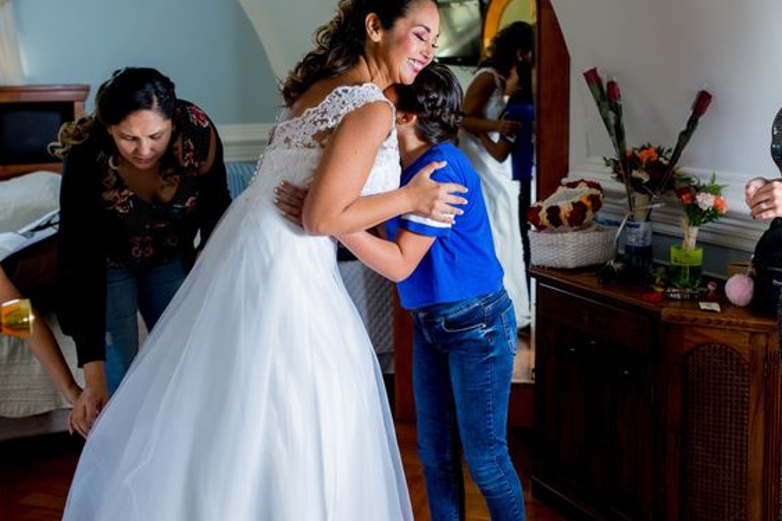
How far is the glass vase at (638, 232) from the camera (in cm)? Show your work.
Opposite edges: (636, 193), (636, 270)
Actual size ≈ 22.2 cm
Size in the image = 270 - 193 = 77 px
Focal length ≈ 920 px
Distance from the camera = focal length × actual size / size in the image = 920 × 22.2 / 77 = 265.2 cm
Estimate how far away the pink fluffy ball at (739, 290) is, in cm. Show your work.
Opposite edges: (739, 273), (739, 307)
Actual size ≈ 8.6 cm
Size in the image = 307 - 273 = 34 px
Distance from the camera = focal length × actual size / size in the image = 920 × 8.6 / 34 = 232.7 cm
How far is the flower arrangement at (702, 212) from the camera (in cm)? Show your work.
Opposite edges: (693, 180), (692, 249)
Actual size ≈ 18.3 cm
Size in the image = √((693 - 692)² + (249 - 180)²) = 69 px
Distance from the camera = focal length × actual size / size in the image = 920 × 18.3 / 69 = 244.0 cm
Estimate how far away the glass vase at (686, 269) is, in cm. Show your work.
Opposite edges: (682, 244), (682, 288)
Actual size ≈ 11.9 cm
Size in the image = 288 - 244 = 44 px
Distance from the camera = focal length × actual size / size in the image = 920 × 11.9 / 44 = 248.8 cm
